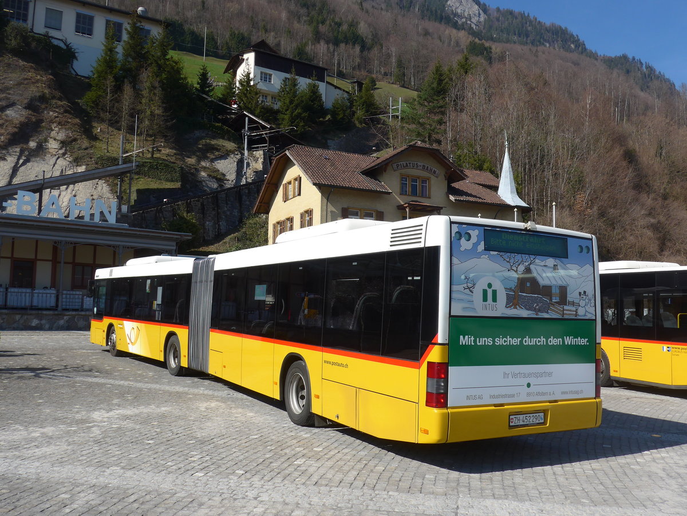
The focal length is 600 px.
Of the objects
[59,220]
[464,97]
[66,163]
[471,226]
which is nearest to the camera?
[471,226]

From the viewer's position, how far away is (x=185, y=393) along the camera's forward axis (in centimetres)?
1183

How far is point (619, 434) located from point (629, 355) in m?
5.23

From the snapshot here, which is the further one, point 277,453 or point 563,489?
point 277,453

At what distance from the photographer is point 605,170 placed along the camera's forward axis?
59.0 meters

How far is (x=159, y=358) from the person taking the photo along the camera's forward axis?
15.2 metres

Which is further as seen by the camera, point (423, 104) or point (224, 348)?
point (423, 104)

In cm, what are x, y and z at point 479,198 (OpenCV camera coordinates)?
(910, -396, 4038)

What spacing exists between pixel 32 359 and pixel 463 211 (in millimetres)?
29697

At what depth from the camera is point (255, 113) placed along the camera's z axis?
236 ft

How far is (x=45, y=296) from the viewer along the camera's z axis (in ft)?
99.5

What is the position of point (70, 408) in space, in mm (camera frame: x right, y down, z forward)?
(-4453, 2448, 9828)

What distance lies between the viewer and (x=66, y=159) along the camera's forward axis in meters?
54.6

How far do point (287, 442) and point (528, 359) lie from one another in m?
3.29

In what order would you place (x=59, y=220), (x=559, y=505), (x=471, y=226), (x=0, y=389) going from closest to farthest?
(x=559, y=505) → (x=471, y=226) → (x=0, y=389) → (x=59, y=220)

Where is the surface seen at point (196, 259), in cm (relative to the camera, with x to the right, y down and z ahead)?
(-347, 3, 1422)

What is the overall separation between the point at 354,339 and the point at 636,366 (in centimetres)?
863

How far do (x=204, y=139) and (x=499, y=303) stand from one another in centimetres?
6509

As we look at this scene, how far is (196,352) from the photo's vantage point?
13.3 meters

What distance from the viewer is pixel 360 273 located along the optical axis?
25.6ft

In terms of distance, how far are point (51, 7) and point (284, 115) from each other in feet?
90.9

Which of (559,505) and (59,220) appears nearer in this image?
(559,505)

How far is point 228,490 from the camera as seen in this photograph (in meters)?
5.84
